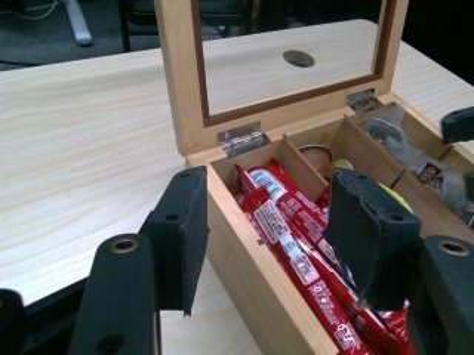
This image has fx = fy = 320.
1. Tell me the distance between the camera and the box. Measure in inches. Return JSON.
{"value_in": 10.8}
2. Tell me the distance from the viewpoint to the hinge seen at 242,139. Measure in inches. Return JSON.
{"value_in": 9.6}
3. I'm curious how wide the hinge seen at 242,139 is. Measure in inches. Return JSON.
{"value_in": 0.7}
